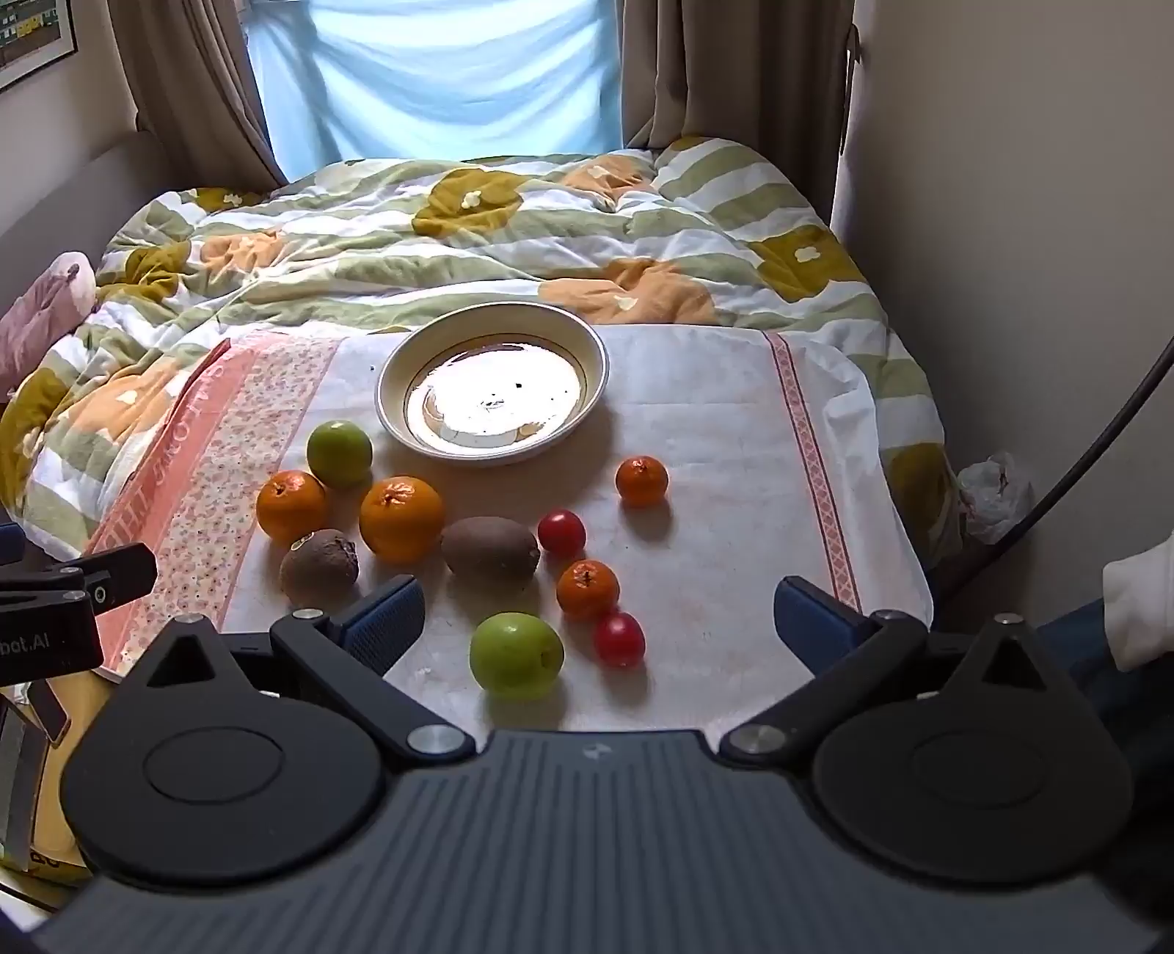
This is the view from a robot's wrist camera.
Would the red tomato at (617,634) make it through a 16 mm-wide passage?
1: No
2: Yes
1: No
Estimate the physical length of the kiwi at (486,551) from the picture.
1: 105 mm
2: 66 mm
2: 66 mm
Please work out how wide the kiwi at (486,551) is.
1: 104 mm
2: 70 mm
3: 47 mm
4: 31 mm
3: 47 mm
What's the camera's distance to the red tomato at (617,634)?
1: 308 mm
2: 571 mm
3: 1969 mm
4: 1061 mm
1: 308 mm
Figure out whether the green apple at (515,654) or the white bowl at (491,382) is nearer the camera.
1: the white bowl
2: the green apple
2: the green apple
